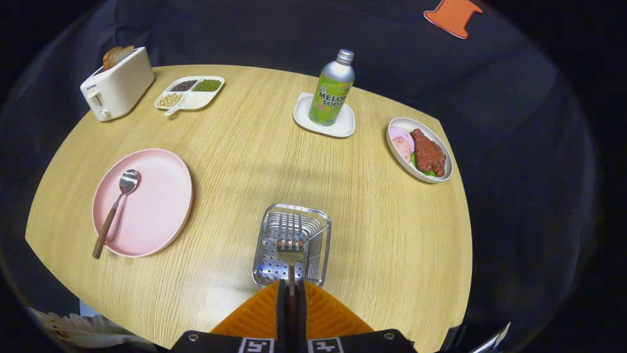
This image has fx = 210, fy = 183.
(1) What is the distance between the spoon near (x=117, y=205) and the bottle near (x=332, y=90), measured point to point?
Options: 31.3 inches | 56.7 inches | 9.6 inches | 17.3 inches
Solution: 17.3 inches
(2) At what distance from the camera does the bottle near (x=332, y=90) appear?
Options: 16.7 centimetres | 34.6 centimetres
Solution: 34.6 centimetres
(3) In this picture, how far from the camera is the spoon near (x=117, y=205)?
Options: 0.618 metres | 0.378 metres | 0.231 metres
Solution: 0.231 metres
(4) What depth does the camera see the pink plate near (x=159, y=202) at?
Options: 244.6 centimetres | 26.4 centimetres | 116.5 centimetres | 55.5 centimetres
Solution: 26.4 centimetres
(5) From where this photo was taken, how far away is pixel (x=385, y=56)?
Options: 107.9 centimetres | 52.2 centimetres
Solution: 52.2 centimetres
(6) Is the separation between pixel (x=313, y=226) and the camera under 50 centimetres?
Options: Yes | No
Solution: Yes
